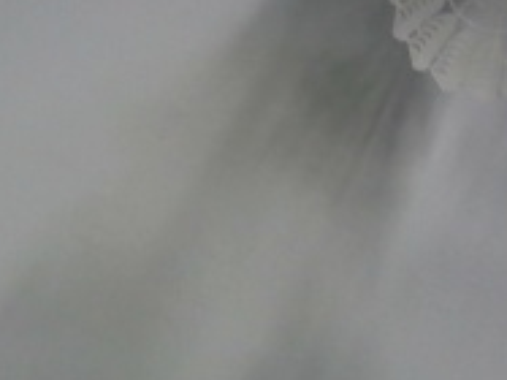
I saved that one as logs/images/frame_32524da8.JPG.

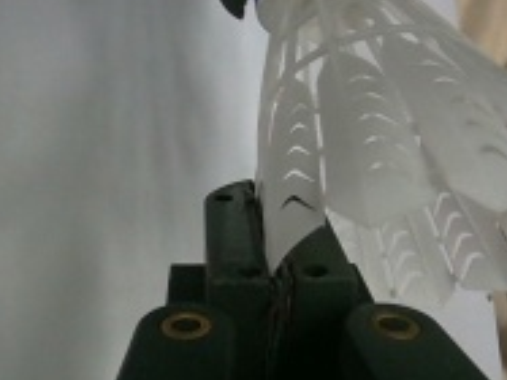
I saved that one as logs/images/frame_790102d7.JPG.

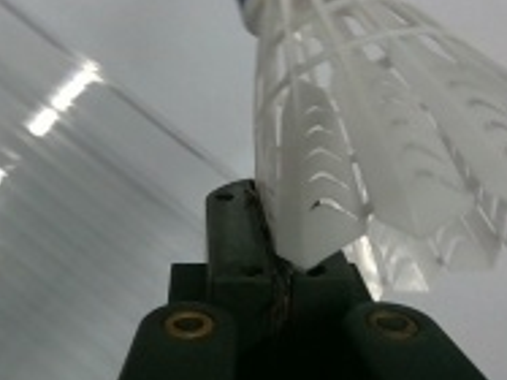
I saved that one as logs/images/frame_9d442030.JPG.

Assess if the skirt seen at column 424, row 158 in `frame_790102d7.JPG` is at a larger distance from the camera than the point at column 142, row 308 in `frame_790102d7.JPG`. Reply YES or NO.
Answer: NO.
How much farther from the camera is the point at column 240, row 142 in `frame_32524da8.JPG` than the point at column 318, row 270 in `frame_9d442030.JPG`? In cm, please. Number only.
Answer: 17.5
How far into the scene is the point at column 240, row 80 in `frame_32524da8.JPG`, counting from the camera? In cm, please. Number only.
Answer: 28.7
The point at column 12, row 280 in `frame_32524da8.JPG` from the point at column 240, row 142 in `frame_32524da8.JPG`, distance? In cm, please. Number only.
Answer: 11.3
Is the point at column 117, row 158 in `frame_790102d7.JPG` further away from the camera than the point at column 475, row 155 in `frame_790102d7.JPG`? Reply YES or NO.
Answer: YES.
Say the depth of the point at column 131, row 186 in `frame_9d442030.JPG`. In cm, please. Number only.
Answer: 26.4
